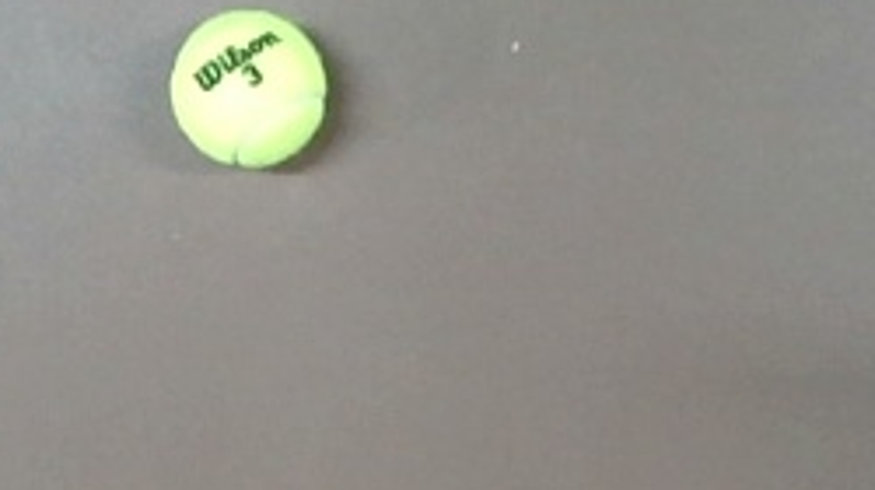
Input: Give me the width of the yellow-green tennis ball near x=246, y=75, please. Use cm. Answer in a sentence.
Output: To fit around the yellow-green tennis ball near x=246, y=75, the fingers should spread 6.5 centimetres.
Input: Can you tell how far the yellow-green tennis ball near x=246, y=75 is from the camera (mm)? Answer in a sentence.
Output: From the lens, the yellow-green tennis ball near x=246, y=75 is about 580 millimetres away.
